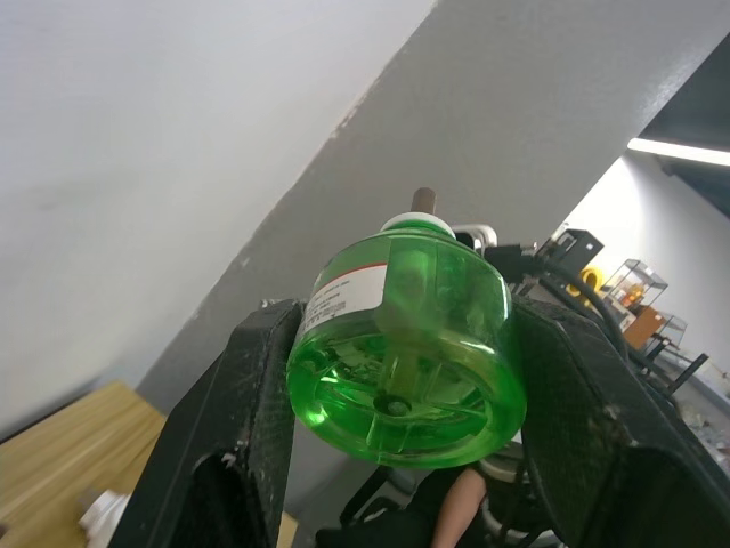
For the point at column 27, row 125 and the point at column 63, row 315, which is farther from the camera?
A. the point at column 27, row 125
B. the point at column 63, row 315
B
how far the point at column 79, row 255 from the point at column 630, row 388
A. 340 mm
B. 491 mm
A
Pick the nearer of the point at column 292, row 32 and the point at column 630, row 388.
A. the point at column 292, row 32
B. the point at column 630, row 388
B
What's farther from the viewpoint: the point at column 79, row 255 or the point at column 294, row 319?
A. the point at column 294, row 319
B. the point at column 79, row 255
B
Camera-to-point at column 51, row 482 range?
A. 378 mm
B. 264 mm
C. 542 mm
A
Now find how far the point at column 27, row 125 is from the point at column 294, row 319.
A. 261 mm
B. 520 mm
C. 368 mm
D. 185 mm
D
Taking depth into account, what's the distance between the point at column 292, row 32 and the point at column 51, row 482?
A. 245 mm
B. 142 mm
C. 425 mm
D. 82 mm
C
